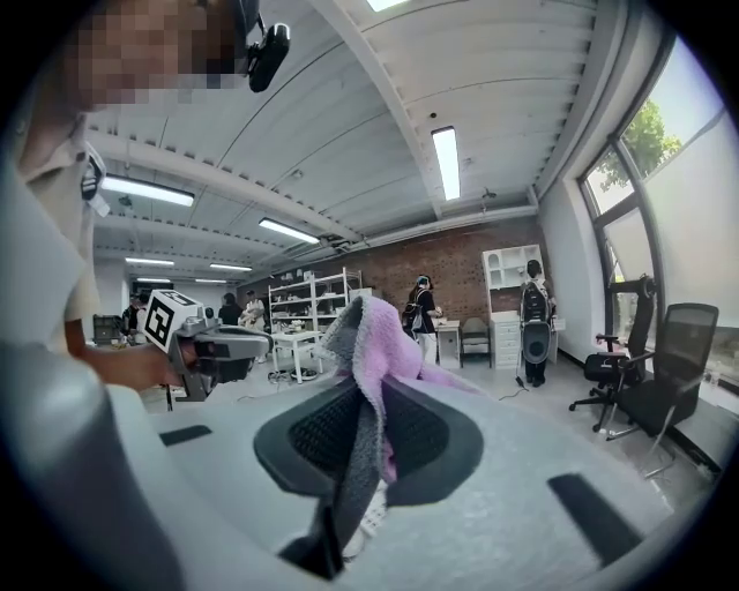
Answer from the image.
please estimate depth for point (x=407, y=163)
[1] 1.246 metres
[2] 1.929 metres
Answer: 2
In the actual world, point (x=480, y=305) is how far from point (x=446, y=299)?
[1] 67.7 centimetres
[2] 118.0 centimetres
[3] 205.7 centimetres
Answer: 1
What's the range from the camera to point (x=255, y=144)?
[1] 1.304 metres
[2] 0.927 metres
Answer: 1
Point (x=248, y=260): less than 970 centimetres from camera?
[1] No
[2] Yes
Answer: 2
